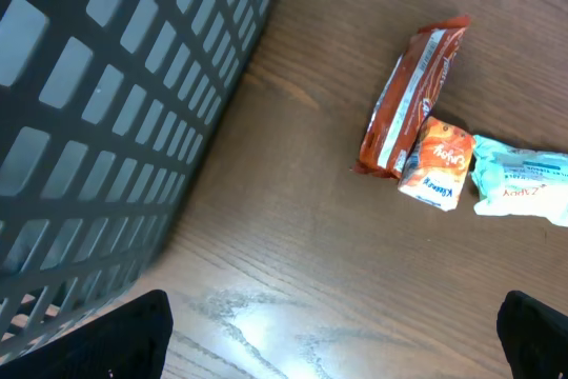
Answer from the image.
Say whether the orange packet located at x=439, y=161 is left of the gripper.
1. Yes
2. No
2. No
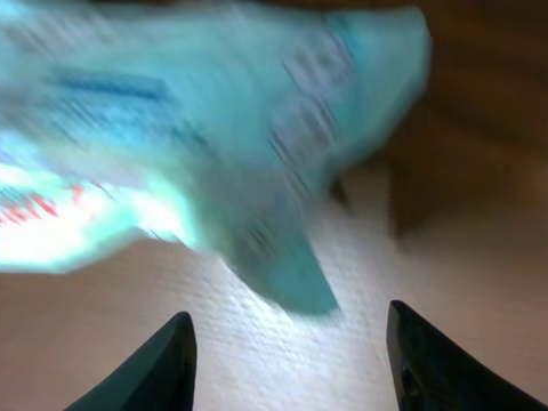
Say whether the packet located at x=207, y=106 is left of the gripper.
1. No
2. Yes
2. Yes
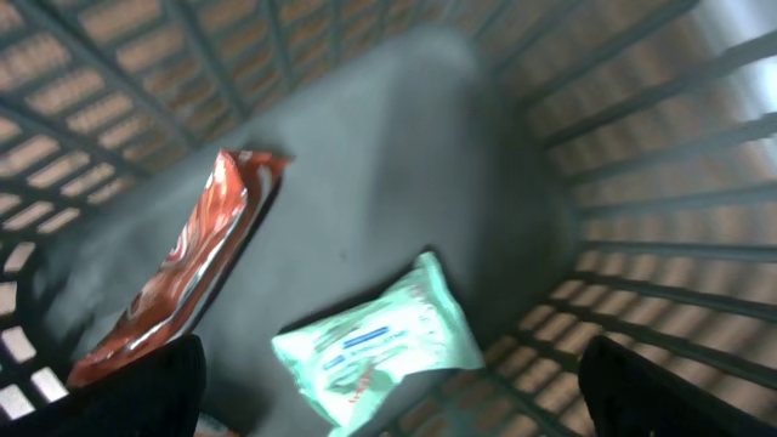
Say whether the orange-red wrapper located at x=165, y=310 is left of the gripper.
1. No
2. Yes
2. Yes
